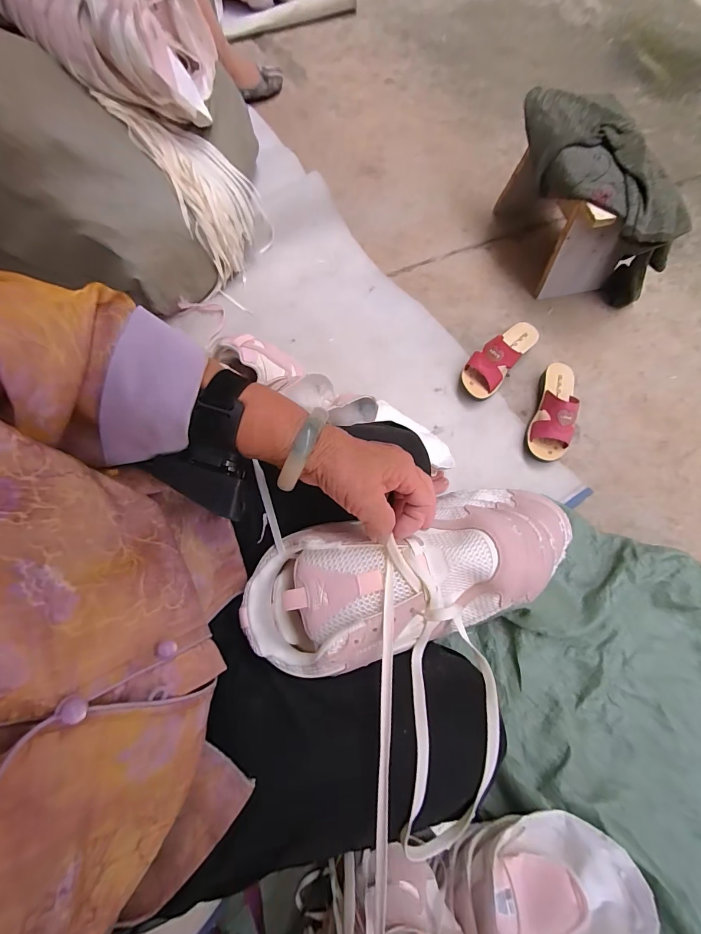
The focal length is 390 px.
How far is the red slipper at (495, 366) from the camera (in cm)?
85.2
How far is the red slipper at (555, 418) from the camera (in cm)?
81.6
